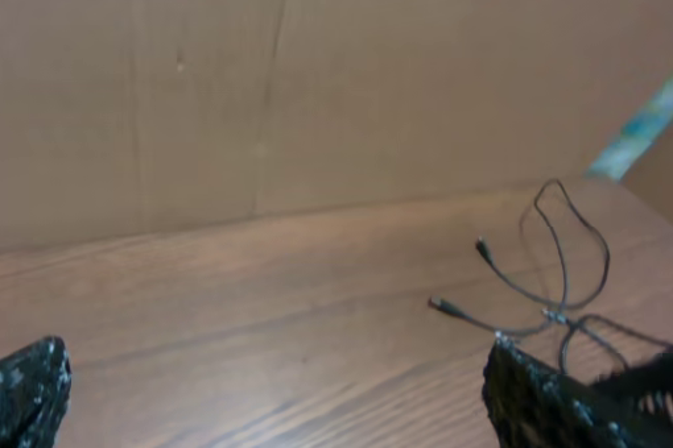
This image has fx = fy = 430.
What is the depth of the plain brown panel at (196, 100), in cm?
46.6
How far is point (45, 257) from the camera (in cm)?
51.3
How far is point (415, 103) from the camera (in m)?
0.57
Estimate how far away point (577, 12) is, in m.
0.55
